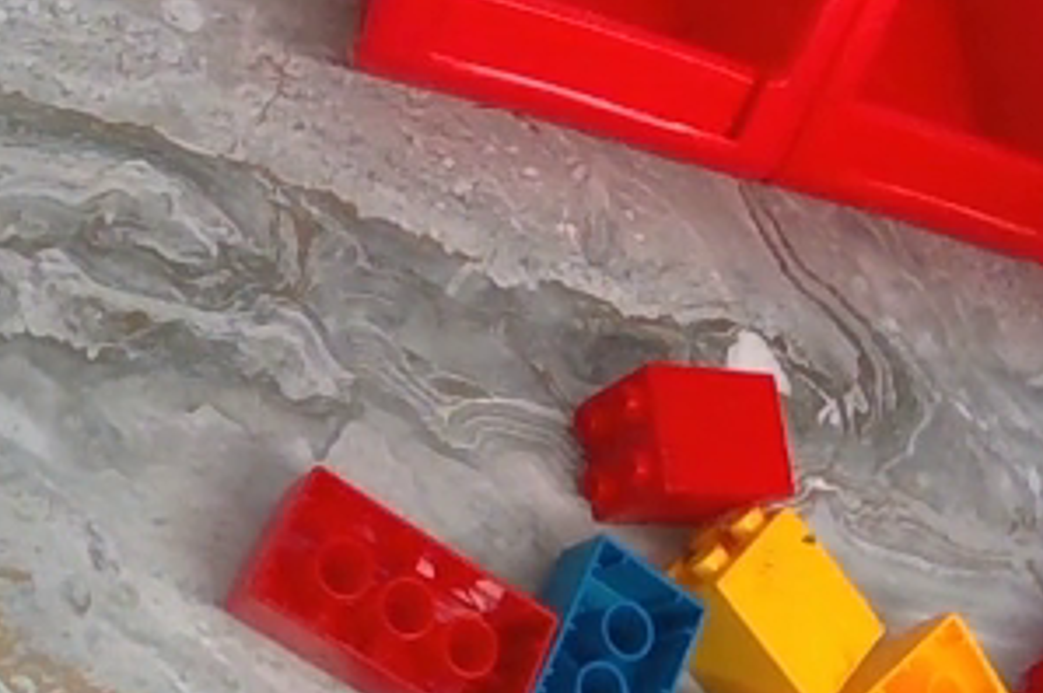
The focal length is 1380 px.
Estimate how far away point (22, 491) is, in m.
0.283
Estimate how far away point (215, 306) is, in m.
0.317
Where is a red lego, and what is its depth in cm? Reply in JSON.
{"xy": [348, 586], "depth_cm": 28.7}
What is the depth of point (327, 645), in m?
0.278
